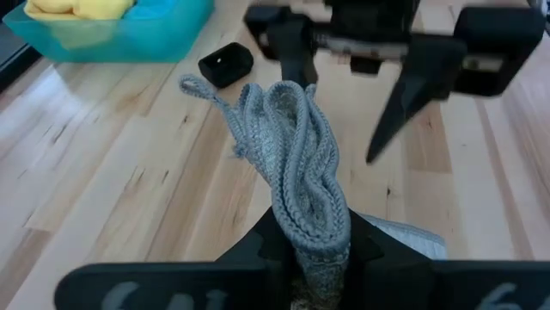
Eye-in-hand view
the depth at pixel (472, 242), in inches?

Around 8.4in

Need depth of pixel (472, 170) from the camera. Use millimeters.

Around 249mm

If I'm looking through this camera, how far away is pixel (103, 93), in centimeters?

Around 37.3cm

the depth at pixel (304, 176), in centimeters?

Around 9.2cm

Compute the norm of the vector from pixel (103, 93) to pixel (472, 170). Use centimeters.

Around 44.1cm

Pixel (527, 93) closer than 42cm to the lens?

Yes

